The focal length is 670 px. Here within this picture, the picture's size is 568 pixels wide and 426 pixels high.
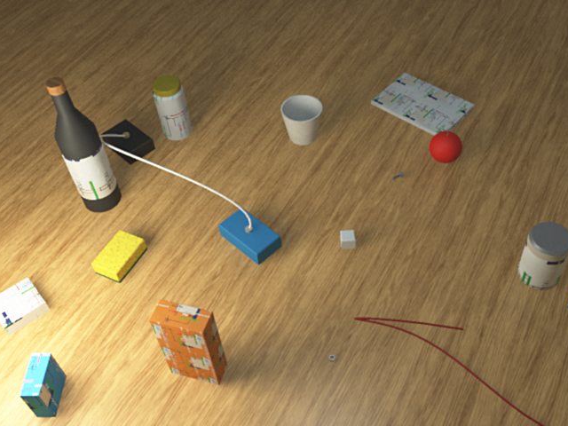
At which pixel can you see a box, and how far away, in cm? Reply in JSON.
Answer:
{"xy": [189, 341], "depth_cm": 101.2}

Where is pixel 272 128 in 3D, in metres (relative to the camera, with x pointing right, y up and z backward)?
(-0.025, 0.191, -1.507)

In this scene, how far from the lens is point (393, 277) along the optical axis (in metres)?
1.217

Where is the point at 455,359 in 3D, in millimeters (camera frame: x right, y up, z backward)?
(284, -243, -1095)

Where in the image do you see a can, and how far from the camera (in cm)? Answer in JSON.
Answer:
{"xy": [545, 255], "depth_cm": 109.9}

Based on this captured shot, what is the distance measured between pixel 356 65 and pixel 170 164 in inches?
20.77

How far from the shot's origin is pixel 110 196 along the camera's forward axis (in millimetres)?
1358

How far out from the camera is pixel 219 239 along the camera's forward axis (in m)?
1.307

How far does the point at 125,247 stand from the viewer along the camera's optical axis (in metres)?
1.269

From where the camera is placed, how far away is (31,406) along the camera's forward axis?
1.059 metres

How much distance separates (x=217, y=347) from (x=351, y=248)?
343mm

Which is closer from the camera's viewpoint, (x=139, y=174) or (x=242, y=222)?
(x=242, y=222)

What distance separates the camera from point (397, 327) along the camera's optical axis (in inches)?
45.09

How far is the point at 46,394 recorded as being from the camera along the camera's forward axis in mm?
1058

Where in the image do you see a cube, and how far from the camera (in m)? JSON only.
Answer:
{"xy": [347, 239], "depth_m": 1.250}

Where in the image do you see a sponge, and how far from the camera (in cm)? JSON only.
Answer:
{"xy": [119, 256], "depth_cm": 125.5}

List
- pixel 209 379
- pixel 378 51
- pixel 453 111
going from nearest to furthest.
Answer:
pixel 209 379 < pixel 453 111 < pixel 378 51

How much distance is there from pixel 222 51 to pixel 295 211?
0.583 m

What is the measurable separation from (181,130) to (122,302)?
429mm

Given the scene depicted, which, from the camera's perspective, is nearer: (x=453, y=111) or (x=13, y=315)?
(x=13, y=315)

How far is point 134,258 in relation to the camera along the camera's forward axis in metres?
1.270
